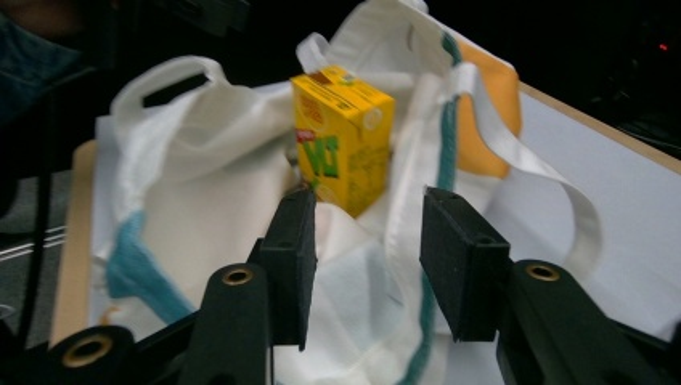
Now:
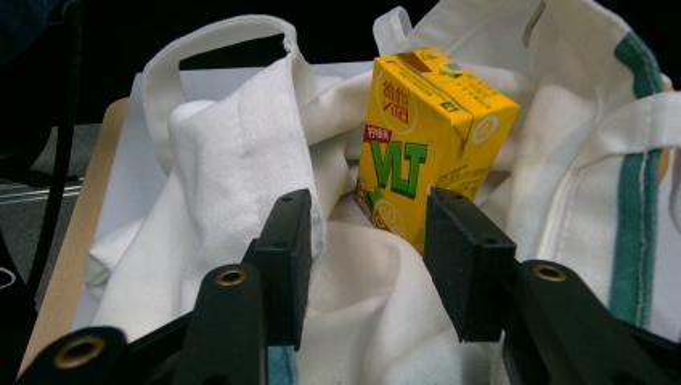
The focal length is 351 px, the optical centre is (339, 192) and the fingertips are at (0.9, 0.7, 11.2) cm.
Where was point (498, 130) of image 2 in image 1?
[384, 118]
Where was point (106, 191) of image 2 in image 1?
[93, 219]
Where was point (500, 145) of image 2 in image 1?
[389, 128]
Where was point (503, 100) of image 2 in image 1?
[382, 96]
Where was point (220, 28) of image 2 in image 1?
[164, 68]
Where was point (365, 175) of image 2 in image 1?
[304, 169]
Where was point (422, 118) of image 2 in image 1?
[328, 117]
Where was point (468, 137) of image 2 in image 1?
[361, 125]
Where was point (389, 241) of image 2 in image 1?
[326, 207]
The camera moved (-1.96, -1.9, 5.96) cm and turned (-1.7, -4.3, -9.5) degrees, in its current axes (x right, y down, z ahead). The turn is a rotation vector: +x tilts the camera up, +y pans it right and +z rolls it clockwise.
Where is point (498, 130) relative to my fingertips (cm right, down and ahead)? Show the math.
Match in image 1: (384, 118)
Lens distortion: small
With the camera's turn undone = (384, 118) rotated by (1.7, 4.3, 9.5) degrees = (424, 117)
Shift in x = 424 − 498 = -74 px
Pixels from centre = 424 − 339 = 85 px
Depth = (focal length × move right − pixels from centre × move ahead) / shift = (351 × (-1.96) − 85 × 5.96) / (-74) = (-687.96 − 506.6) / (-74) = -1194.56 / (-74) = 16.1 cm
Right of the camera = (x − centre x) × depth / focal length = (498 − 339) × 16.1 / 351 = 7.3 cm
Down from the camera = (y − centre y) × depth / focal length = (130 − 192) × 16.1 / 351 = -2.8 cm
From the fingertips = (right, down, depth) − fingertips = (7.3, -2.8, 16.1) − (0.9, 0.7, 11.2) = (6.4, -3.5, 4.9) cm
Between the fingers? no
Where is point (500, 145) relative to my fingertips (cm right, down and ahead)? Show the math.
Match in image 1: (389, 128)
Lens distortion: small
With the camera's turn undone = (389, 128) rotated by (1.7, 4.3, 9.5) degrees = (427, 128)
Shift in x = 427 − 500 = -73 px
Pixels from centre = 427 − 339 = 88 px
Depth = (focal length × move right − pixels from centre × move ahead) / shift = (351 × (-1.96) − 88 × 5.96) / (-73) = (-687.96 − 524.48) / (-73) = -1212.44 / (-73) = 16.6 cm
Right of the camera = (x − centre x) × depth / focal length = (500 − 339) × 16.6 / 351 = 7.6 cm
Down from the camera = (y − centre y) × depth / focal length = (145 − 192) × 16.6 / 351 = -2.2 cm
From the fingertips = (right, down, depth) − fingertips = (7.6, -2.2, 16.6) − (0.9, 0.7, 11.2) = (6.7, -2.9, 5.4) cm
Between the fingers? no
